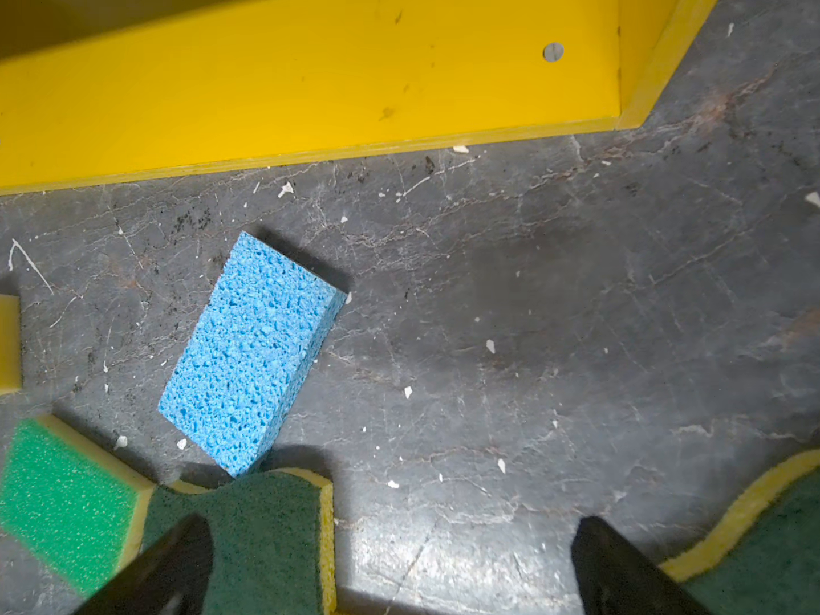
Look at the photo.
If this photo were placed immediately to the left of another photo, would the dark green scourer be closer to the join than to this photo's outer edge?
no
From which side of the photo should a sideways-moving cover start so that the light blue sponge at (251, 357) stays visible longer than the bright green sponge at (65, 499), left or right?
left
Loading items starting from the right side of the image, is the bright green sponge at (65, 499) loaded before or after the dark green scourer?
after
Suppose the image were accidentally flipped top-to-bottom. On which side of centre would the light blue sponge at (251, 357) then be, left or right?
left
